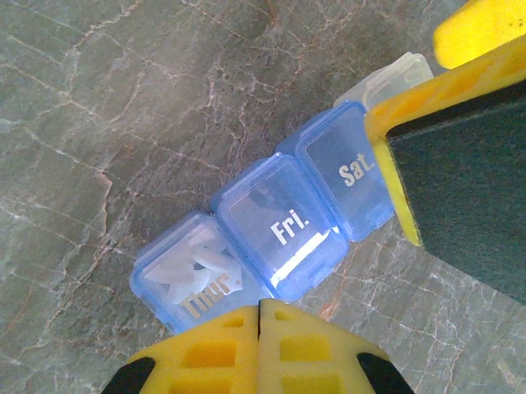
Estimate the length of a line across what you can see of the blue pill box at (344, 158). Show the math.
Real span ≈ 4.0 cm
Edge pixels: (312, 119), (391, 216)
Span in the image = √((391 - 312)² + (216 - 119)²) = 125 px
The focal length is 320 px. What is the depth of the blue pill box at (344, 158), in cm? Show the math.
Distance from the camera = focal length × real span / span in the image = 320 × 4.0 / 125 = 10.2 cm
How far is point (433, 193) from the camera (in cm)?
6.6
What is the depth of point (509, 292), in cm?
7.1
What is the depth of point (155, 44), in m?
0.099
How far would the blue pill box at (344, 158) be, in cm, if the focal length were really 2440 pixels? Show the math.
Distance from the camera = focal length × real span / span in the image = 2440 × 4.0 / 125 = 78.1 cm
